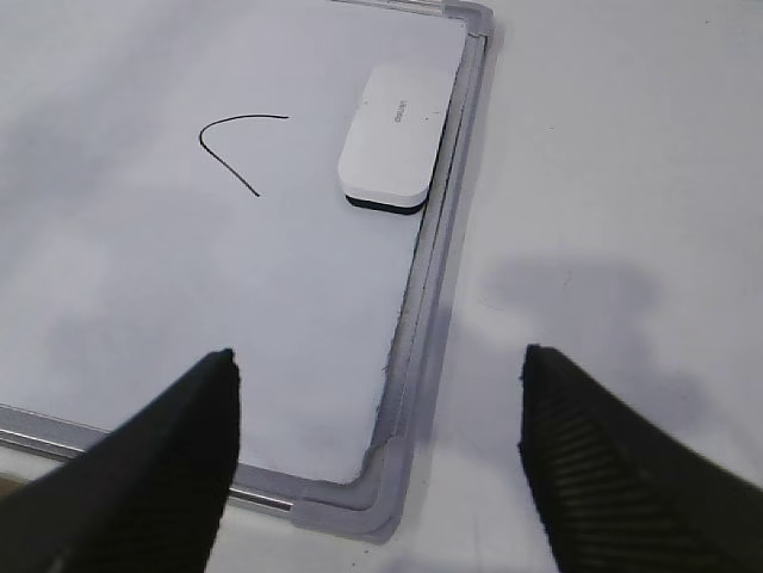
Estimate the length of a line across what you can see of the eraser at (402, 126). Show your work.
Actual size: about 6.9 cm
Edge pixels: (354, 115), (440, 136)
Size in pixels = sqrt((440 - 354)^2 + (136 - 115)^2) = 89 px
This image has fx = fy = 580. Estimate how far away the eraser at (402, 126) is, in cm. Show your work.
Depth = focal length * actual size / size in pixels = 580 * 6.9 / 89 = 45.0 cm
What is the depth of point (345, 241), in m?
0.39
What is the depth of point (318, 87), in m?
0.48
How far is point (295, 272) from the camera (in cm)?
37.6
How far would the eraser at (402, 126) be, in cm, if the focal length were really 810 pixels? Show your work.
Depth = focal length * actual size / size in pixels = 810 * 6.9 / 89 = 62.8 cm
